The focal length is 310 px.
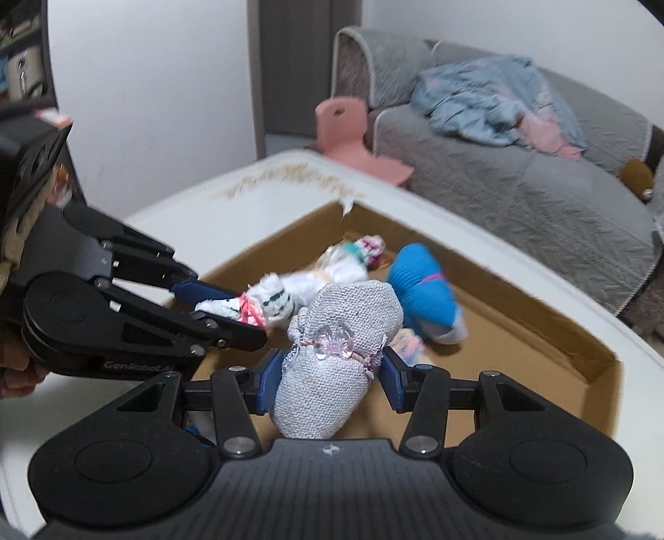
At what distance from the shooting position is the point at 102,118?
776 millimetres

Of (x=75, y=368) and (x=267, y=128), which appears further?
(x=267, y=128)

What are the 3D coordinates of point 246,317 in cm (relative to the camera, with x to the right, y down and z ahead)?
(-5.2, 2.1, 18.9)

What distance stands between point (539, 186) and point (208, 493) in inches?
41.26

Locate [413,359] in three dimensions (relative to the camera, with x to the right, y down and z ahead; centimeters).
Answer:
(5.7, 5.0, 19.9)

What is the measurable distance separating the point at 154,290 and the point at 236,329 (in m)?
0.170

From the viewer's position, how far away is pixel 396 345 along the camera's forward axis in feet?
0.660

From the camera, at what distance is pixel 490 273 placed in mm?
243

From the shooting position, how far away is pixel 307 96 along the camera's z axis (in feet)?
6.014

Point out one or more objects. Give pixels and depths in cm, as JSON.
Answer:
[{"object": "grey knitted sock roll", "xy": [340, 353], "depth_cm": 12.5}]

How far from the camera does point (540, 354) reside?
22.4 centimetres

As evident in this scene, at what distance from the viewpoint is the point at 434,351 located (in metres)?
0.233

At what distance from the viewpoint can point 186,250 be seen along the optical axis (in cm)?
33.2

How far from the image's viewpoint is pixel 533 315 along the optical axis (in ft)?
0.743

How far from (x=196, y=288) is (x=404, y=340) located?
0.142m

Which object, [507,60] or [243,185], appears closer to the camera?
[243,185]

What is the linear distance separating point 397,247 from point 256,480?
272mm

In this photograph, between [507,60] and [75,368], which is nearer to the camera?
[75,368]
